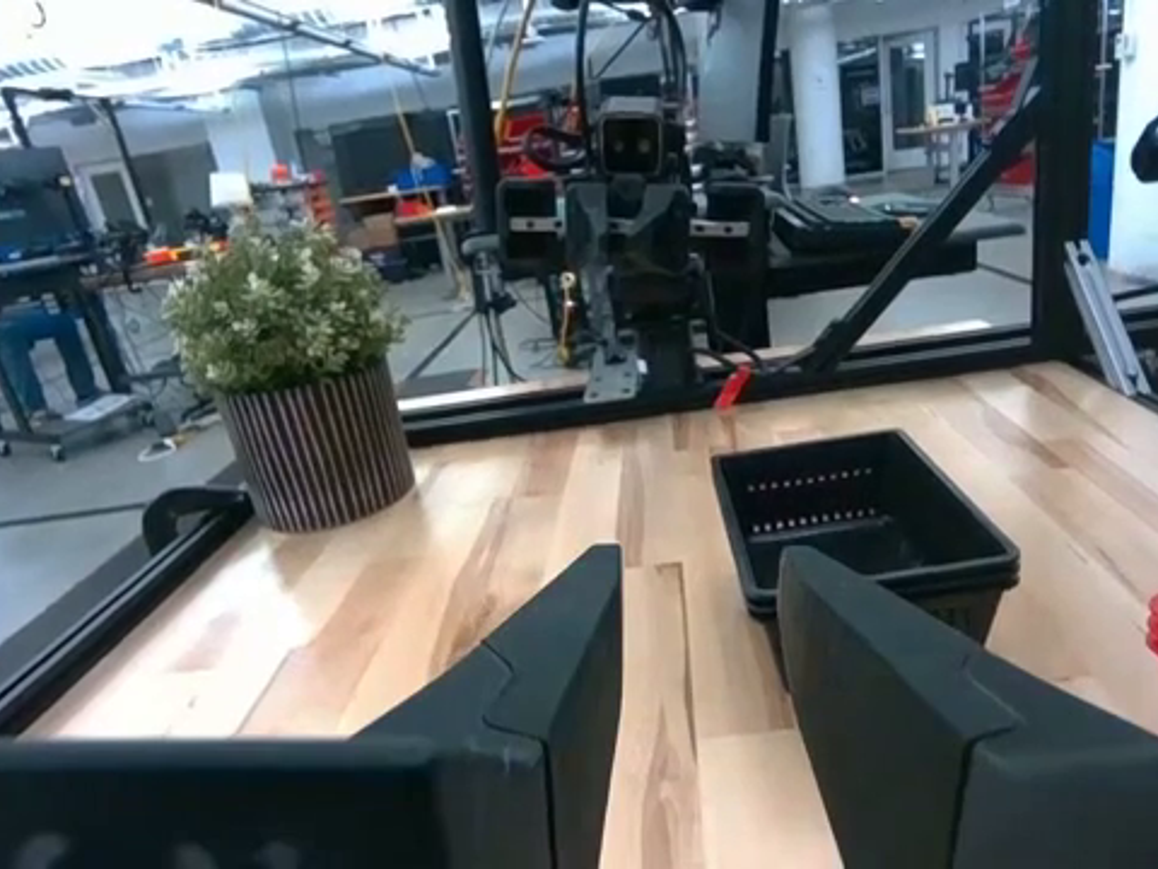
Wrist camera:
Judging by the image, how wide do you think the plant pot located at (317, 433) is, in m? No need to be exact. 0.11 m.
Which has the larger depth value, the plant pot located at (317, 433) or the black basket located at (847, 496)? The plant pot.
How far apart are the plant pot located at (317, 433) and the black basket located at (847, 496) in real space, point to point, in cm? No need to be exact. 36 cm.
